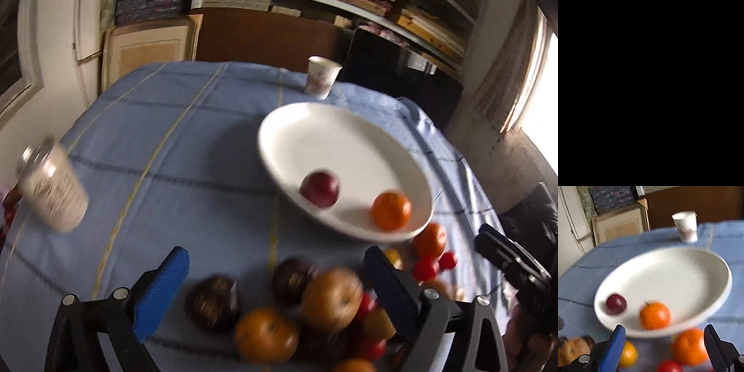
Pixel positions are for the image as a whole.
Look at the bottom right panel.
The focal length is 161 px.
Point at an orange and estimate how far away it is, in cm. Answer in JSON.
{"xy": [655, 315], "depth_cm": 21.1}
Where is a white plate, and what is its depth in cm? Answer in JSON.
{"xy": [669, 276], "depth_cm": 34.6}
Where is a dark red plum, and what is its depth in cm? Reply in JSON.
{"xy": [616, 304], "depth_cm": 26.2}
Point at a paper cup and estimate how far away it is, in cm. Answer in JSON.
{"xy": [685, 227], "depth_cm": 45.5}
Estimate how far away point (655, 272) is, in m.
0.37
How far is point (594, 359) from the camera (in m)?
0.07
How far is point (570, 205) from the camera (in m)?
1.25
